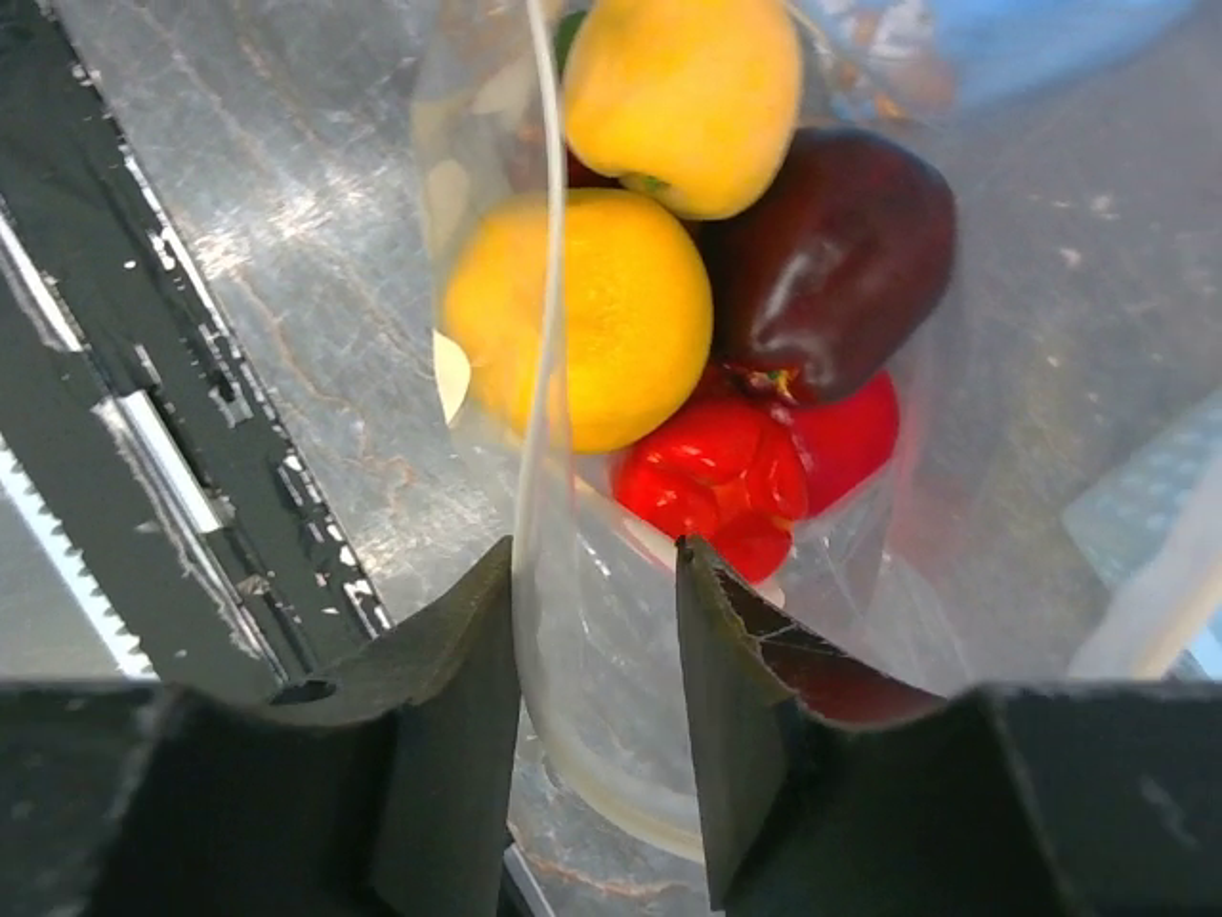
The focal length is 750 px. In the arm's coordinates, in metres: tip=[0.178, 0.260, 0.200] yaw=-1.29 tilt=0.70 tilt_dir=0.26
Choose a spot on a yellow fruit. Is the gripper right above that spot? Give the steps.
Yellow fruit: at (680, 86)
Spot straight below the gripper: (595, 417)
Error right in the picture ≈ 0.019 m
Error up in the picture ≈ 0.100 m
Picture right, in the arm's axes = (cos(yaw), sin(yaw)) = (cos(-1.29), sin(-1.29)) = (0.277, -0.961)
Picture up, in the arm's axes = (-sin(yaw), cos(yaw)) = (0.961, 0.277)
Move = error right × picture right + error up × picture up = 0.019 × (0.277, -0.961) + 0.100 × (0.961, 0.277) = (0.101, 0.009) m
New position = tip + move = (0.178, 0.260) + (0.101, 0.009) = (0.279, 0.269) m
Distance to move = √(0.101² + 0.009²) = 0.101 m
Lined up (within 0.02 m)? 0.101 ≥ 0.02, so no
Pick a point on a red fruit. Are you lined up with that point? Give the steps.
Red fruit: at (829, 272)
Spot straight below the gripper: (595, 417)
Error right in the picture ≈ 0.064 m
Error up in the picture ≈ 0.057 m
Picture right, in the arm's axes = (cos(yaw), sin(yaw)) = (cos(-1.29), sin(-1.29)) = (0.277, -0.961)
Picture up, in the arm's axes = (-sin(yaw), cos(yaw)) = (0.961, 0.277)
Move = error right × picture right + error up × picture up = 0.064 × (0.277, -0.961) + 0.057 × (0.961, 0.277) = (0.073, -0.046) m
New position = tip + move = (0.178, 0.260) + (0.073, -0.046) = (0.251, 0.214) m
Distance to move = √(0.073² + (-0.046)²) = 0.086 m
Lined up (within 0.02 m)? 0.086 ≥ 0.02, so no
